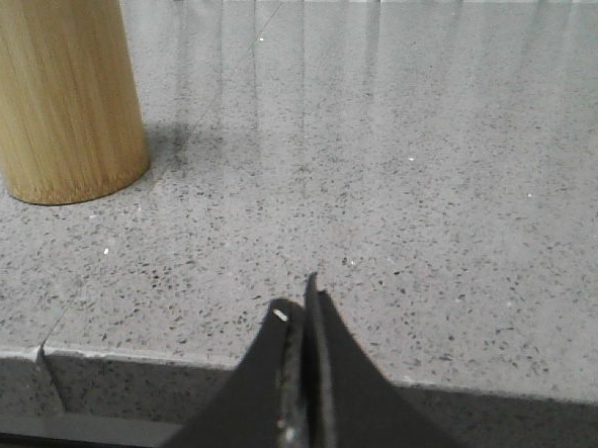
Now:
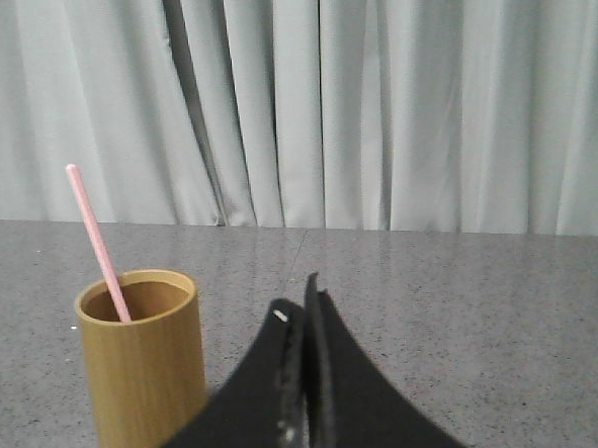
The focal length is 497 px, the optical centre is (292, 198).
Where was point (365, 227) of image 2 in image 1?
out of view
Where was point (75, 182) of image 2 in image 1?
out of view
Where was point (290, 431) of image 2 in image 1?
on the gripper
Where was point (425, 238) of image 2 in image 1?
[421, 7]
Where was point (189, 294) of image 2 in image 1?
out of view
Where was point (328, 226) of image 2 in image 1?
out of view
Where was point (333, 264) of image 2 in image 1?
[311, 28]
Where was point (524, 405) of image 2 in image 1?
[539, 129]
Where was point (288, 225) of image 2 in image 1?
out of view
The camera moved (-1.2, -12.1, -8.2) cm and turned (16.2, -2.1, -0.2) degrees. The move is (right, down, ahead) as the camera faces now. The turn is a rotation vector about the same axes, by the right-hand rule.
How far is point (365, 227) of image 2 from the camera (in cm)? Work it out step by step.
Same point in image 1: out of view, so can't triangulate
Depth by eye ≈ 84.1 cm
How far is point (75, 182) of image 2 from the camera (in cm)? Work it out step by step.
Same point in image 1: out of view, so can't triangulate
Depth by eye ≈ 37.2 cm
